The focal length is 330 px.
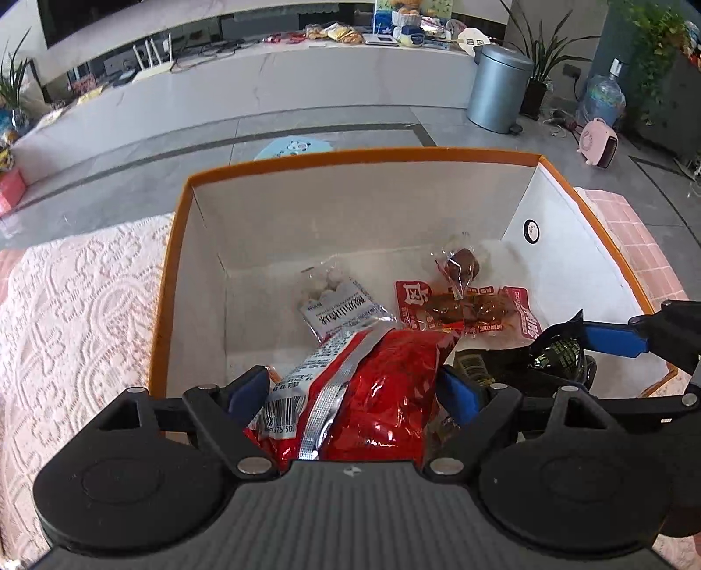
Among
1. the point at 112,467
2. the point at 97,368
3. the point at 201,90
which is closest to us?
the point at 112,467

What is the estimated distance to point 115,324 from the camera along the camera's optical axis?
250mm

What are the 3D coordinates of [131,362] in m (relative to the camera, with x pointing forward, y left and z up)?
(0.231, 0.191, -0.060)

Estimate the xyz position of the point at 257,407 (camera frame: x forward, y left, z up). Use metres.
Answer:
(0.117, 0.036, -0.044)

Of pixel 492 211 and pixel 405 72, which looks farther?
pixel 405 72

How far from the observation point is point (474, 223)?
28.8 centimetres

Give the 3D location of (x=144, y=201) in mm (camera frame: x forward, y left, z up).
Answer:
(963, 742, 328)

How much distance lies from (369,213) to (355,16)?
1.689 meters

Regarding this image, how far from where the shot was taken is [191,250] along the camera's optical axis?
0.189m

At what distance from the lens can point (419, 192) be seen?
24.6 centimetres

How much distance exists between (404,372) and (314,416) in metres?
0.038

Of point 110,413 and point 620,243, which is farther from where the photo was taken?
point 620,243

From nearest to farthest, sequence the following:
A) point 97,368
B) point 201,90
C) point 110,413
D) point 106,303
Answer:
point 110,413 < point 97,368 < point 106,303 < point 201,90

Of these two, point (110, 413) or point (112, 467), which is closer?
point (112, 467)

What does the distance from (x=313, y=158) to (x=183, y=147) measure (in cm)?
126.1

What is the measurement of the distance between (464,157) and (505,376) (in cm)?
16.3

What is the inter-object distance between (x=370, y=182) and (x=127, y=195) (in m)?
1.186

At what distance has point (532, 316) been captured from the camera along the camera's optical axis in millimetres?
262

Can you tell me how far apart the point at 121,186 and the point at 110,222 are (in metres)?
0.214

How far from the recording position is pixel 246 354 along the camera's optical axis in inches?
9.52

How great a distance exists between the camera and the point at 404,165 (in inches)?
8.77

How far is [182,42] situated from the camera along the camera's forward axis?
1017 millimetres

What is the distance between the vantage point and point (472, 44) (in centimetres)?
108.7
